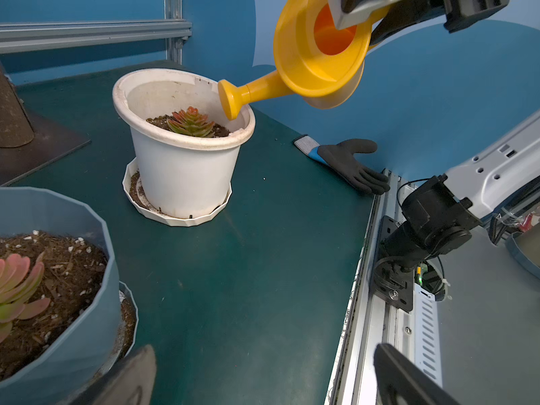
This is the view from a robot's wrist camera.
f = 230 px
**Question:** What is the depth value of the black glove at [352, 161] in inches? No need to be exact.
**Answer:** Around 22 inches.

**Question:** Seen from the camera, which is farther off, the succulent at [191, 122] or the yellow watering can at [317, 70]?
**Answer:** That's the succulent.

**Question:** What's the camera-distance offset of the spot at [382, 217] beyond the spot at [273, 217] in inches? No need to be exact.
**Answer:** Depth difference is 4 inches.

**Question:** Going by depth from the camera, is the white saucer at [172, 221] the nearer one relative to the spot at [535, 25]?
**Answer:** Yes

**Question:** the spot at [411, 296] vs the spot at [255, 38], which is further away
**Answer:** The spot at [255, 38] is deeper.

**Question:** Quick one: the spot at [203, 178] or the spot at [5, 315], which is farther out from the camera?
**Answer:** Looks like the spot at [203, 178].

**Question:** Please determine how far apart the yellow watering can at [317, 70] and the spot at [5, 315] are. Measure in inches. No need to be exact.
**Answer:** Looks like 12 inches.

